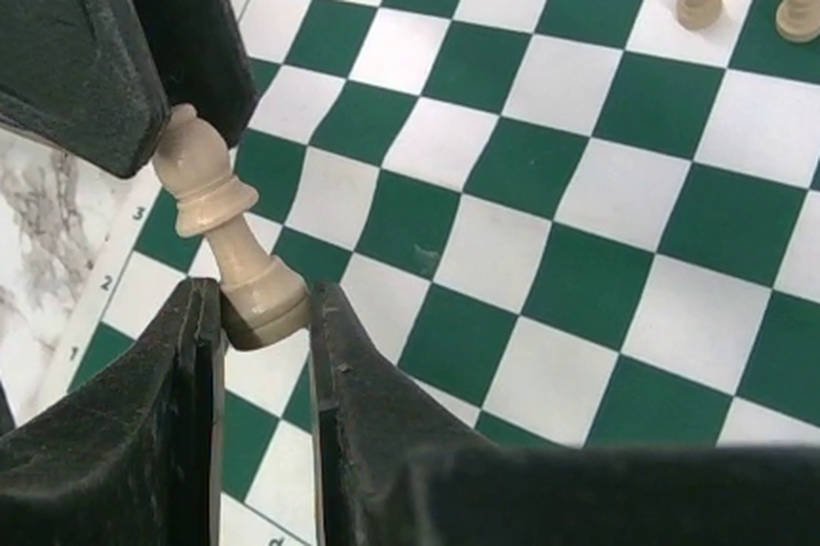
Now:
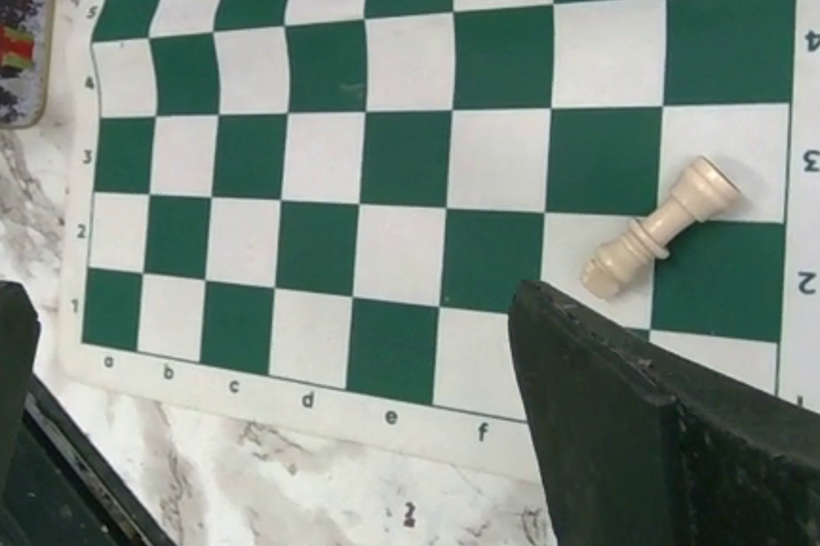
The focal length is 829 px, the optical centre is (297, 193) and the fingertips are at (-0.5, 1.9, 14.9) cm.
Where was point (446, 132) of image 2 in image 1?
[505, 333]
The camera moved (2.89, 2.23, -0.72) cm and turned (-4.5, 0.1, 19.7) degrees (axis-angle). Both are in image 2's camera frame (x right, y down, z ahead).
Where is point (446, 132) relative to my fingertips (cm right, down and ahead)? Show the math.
In image 1: (505, 333)
Lens distortion: small
Without the rotation = (505, 333) rotated by (4.5, -0.1, -19.7) degrees = (526, 191)
Shift in x = 526 - 446 = 80 px
Pixels from centre = 526 - 297 = 229 px
Depth = (focal length · move right - pixels from centre · move ahead) / shift = (829 · 2.89 - 229 · (-0.72)) / 80 = (2395.81 - (-164.88)) / 80 = 2560.69 / 80 = 32.0 cm
Right of the camera = (x - centre x) · depth / focal length = (446 - 297) · 32.0 / 829 = 5.8 cm
Down from the camera = (y - centre y) · depth / focal length = (132 - 193) · 32.0 / 829 = -2.4 cm
Offset = (right, down, depth) - fingertips = (5.8, -2.4, 32.0) - (-0.5, 1.9, 14.9) = (6.3, -4.3, 17.1) cm
Would the fingertips close on that exact spot? no
